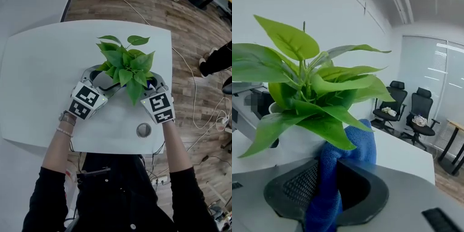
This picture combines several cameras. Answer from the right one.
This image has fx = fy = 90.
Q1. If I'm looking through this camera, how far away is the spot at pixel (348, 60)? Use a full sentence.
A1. The spot at pixel (348, 60) appears at a camera distance of 1.05 m.

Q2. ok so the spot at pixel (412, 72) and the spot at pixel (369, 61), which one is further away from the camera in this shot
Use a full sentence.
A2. Of the spot at pixel (412, 72) and the spot at pixel (369, 61), the one farther from the camera is the spot at pixel (412, 72).

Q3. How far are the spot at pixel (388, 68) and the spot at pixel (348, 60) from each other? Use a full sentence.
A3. The distance of the spot at pixel (388, 68) from the spot at pixel (348, 60) is about 1.53 m.

